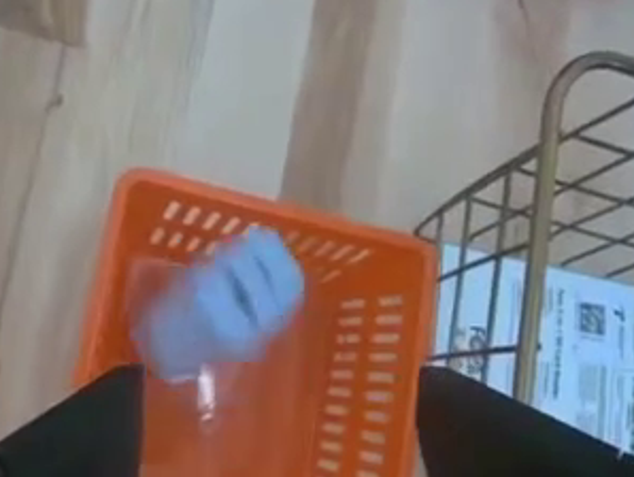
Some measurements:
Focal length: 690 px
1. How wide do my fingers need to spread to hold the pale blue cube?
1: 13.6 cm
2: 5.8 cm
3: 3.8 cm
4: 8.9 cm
3
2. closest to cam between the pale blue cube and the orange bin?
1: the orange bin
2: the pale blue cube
2
